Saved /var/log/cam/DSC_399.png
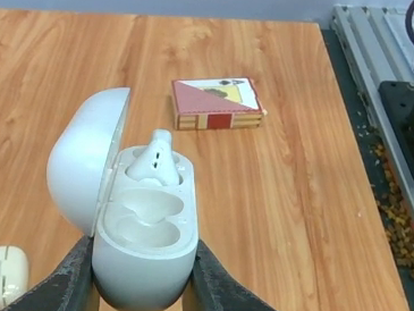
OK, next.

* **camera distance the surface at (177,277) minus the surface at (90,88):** -47 cm
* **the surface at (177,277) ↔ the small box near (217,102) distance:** 44 cm
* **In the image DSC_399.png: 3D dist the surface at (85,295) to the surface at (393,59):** 65 cm
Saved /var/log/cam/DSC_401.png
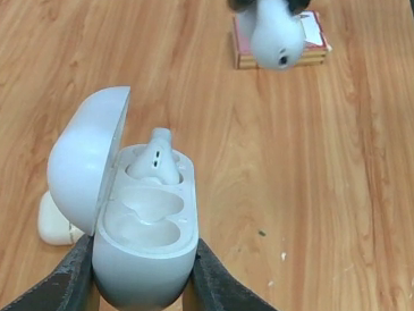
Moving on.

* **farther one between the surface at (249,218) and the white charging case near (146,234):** The surface at (249,218)
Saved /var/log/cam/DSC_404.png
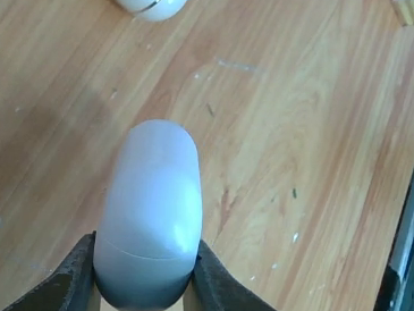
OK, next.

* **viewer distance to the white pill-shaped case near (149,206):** 11 cm
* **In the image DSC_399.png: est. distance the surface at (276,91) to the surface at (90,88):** 22 cm
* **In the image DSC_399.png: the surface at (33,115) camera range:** 53 cm
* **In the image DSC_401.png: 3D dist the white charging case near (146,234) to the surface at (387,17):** 55 cm
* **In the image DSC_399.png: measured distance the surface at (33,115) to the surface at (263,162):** 25 cm
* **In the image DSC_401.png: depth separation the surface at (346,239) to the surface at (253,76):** 13 cm
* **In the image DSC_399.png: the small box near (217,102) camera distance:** 54 cm
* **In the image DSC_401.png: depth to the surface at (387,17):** 59 cm
